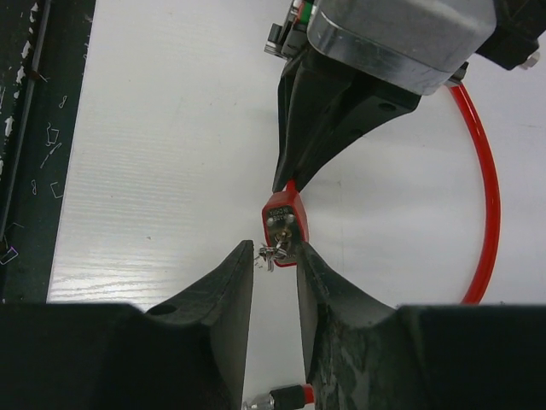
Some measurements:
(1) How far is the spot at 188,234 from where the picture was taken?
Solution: 27.9 cm
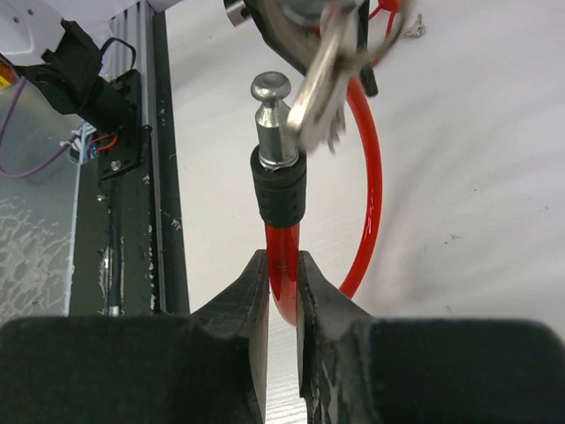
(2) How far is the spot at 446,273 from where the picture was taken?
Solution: 28.7 cm
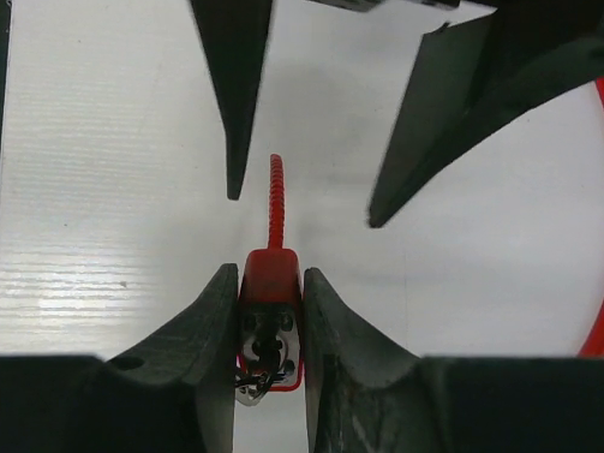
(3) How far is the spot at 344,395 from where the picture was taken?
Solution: 6.7 cm
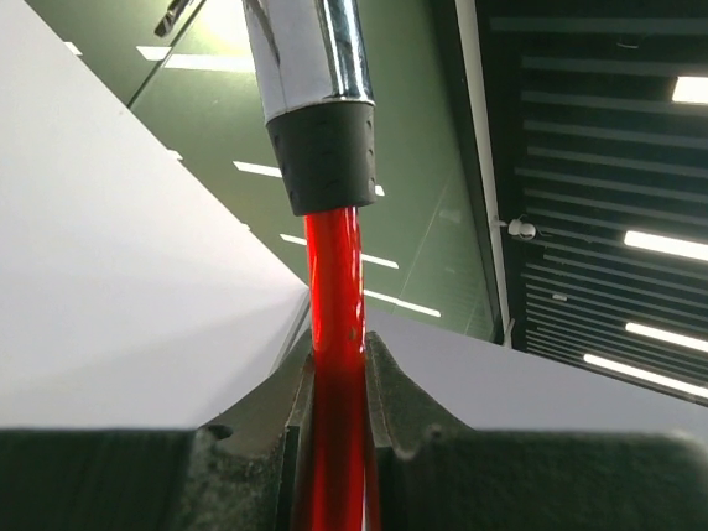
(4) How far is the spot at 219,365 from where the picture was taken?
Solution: 77.5 cm
